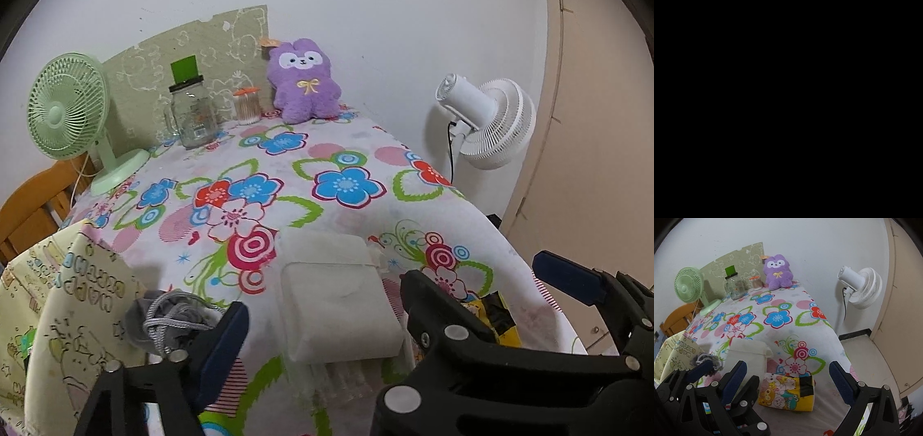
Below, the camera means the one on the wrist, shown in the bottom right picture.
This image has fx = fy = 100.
Q: How far does pixel (x=816, y=361) lie from the point of view of this shot?
A: approx. 17.4 cm
Q: Is it the case that pixel (x=710, y=288) is closer to the camera than the yellow cartoon-print pack seen at (x=787, y=392)? Write 1 for yes and 0 for no.
A: 0
Q: depth from camera for pixel (x=808, y=395)
A: approx. 11.2 cm
Q: distance camera pixel (x=824, y=377)
A: approx. 14.9 cm
Q: Which has the larger depth value, pixel (x=698, y=333) or pixel (x=760, y=364)?
A: pixel (x=698, y=333)
Q: what is distance of pixel (x=721, y=386) to the camera
A: approx. 6.2 cm
